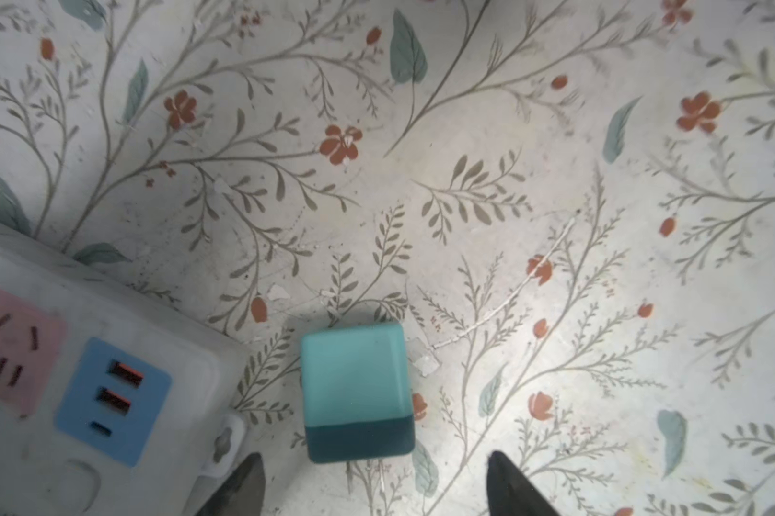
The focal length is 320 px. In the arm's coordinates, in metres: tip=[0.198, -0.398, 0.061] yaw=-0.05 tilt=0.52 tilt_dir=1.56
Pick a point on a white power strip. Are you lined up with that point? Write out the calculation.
White power strip: at (63, 448)
Going straight down, the gripper lands at: (372, 437)
Gap right in the image ≈ -0.111 m
Gap up in the image ≈ -0.002 m
Image right, in the arm's axes = (cos(yaw), sin(yaw)) = (cos(-0.05), sin(-0.05)) = (0.999, -0.050)
Image up, in the arm's axes = (-sin(yaw), cos(yaw)) = (0.050, 0.999)
Move = gap right × image right + gap up × image up = -0.111 × (0.999, -0.050) + (-0.002) × (0.050, 0.999) = (-0.111, 0.004) m
Target = tip + move = (0.198, -0.398) + (-0.111, 0.004) = (0.087, -0.394) m
Distance to move = √((-0.111)² + 0.004²) = 0.111 m
Lined up (within 0.02 m)? 0.111 ≥ 0.02, so no
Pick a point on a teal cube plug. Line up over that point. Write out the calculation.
Teal cube plug: at (357, 393)
Going straight down, the gripper lands at: (372, 437)
Gap right in the image ≈ -0.006 m
Gap up in the image ≈ 0.015 m
Image right, in the arm's axes = (cos(yaw), sin(yaw)) = (cos(-0.05), sin(-0.05)) = (0.999, -0.050)
Image up, in the arm's axes = (-sin(yaw), cos(yaw)) = (0.050, 0.999)
Move = gap right × image right + gap up × image up = -0.006 × (0.999, -0.050) + 0.015 × (0.050, 0.999) = (-0.005, 0.015) m
Target = tip + move = (0.198, -0.398) + (-0.005, 0.015) = (0.193, -0.383) m
Distance to move = √((-0.005)² + 0.015²) = 0.016 m
Already lined up (within 0.02 m)? 0.016 < 0.02, so yes
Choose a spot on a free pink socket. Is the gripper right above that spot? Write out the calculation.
Free pink socket: at (8, 353)
Going straight down, the gripper lands at: (372, 437)
Gap right in the image ≈ -0.132 m
Gap up in the image ≈ 0.029 m
Image right, in the arm's axes = (cos(yaw), sin(yaw)) = (cos(-0.05), sin(-0.05)) = (0.999, -0.050)
Image up, in the arm's axes = (-sin(yaw), cos(yaw)) = (0.050, 0.999)
Move = gap right × image right + gap up × image up = -0.132 × (0.999, -0.050) + 0.029 × (0.050, 0.999) = (-0.130, 0.036) m
Target = tip + move = (0.198, -0.398) + (-0.130, 0.036) = (0.068, -0.362) m
Distance to move = √((-0.130)² + 0.036²) = 0.135 m
Lined up (within 0.02 m)? 0.135 ≥ 0.02, so no
